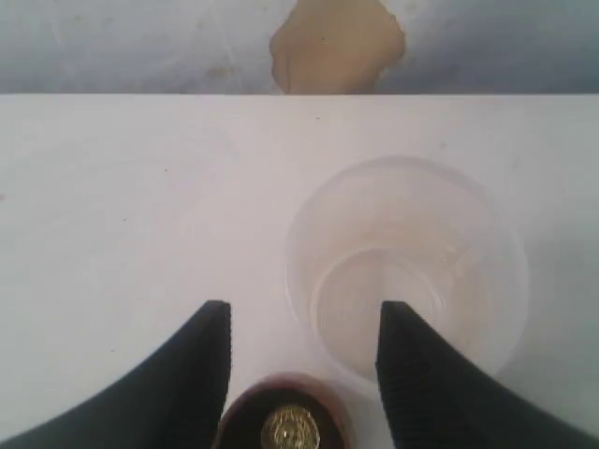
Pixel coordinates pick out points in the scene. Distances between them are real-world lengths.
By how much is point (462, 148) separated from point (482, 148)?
15 mm

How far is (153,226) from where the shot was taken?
0.362 meters

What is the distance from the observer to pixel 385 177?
1.202 feet

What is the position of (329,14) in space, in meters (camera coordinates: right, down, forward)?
(0.023, -0.136, 0.332)

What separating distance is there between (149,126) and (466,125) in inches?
10.61

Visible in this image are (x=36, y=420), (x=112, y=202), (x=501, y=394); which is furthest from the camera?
(x=112, y=202)

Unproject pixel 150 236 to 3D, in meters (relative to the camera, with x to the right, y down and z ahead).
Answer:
(-0.115, 0.025, 0.358)

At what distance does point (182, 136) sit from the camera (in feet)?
1.304

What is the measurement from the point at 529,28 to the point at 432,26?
0.074 meters

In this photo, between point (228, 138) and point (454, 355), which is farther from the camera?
point (228, 138)

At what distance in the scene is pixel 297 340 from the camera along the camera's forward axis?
31.7cm

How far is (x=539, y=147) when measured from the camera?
0.370 meters

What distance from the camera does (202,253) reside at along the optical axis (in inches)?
13.76

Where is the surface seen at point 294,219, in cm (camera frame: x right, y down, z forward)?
(-0.3, 1.2, 35.5)

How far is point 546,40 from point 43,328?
43.3cm

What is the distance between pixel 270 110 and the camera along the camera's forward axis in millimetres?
404

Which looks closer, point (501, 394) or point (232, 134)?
point (501, 394)

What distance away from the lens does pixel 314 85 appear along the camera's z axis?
0.401 metres

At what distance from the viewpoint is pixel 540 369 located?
30.0cm

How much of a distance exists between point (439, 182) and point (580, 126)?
12.8 cm

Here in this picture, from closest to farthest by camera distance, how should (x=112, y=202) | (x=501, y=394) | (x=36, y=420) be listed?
(x=501, y=394), (x=36, y=420), (x=112, y=202)

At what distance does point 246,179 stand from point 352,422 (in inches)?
7.62

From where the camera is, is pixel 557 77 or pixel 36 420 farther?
pixel 557 77
